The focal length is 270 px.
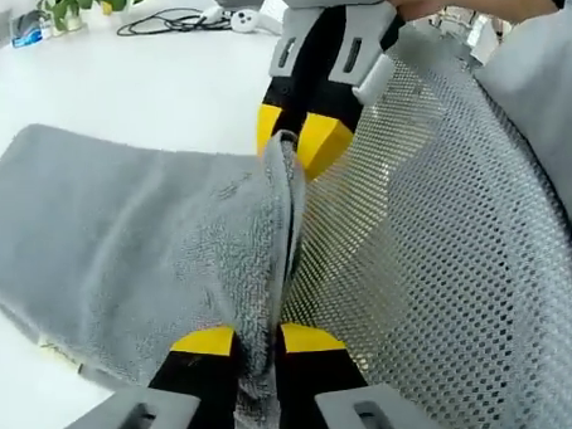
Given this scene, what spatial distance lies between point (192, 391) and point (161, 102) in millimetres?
330

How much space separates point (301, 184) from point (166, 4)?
100.3 centimetres

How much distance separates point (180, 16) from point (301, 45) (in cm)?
67.1

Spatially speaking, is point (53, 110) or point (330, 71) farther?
point (53, 110)

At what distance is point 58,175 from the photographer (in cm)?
18.9

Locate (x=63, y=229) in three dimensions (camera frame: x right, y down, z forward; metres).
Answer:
(-0.175, 0.014, 0.157)

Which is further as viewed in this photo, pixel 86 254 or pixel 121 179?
pixel 121 179

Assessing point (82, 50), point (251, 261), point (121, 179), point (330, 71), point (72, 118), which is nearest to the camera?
point (251, 261)

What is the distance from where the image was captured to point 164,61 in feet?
1.207

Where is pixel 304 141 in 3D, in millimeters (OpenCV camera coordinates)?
(11, -42, 150)

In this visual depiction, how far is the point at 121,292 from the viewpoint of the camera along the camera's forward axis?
0.130 meters

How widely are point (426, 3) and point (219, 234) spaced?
0.729ft

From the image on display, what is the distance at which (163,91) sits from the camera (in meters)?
0.309

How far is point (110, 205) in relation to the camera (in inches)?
6.89

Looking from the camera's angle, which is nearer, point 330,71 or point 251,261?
point 251,261

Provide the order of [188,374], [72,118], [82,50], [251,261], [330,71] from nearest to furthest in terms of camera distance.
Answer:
[188,374], [251,261], [330,71], [72,118], [82,50]

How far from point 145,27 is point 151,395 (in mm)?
752

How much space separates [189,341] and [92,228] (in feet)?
0.444

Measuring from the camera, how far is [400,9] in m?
0.144

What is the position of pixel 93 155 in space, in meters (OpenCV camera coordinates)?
(-0.188, -0.057, 0.208)

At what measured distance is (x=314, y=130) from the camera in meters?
0.146

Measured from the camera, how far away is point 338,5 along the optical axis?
135 mm

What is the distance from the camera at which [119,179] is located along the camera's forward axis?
0.191 metres
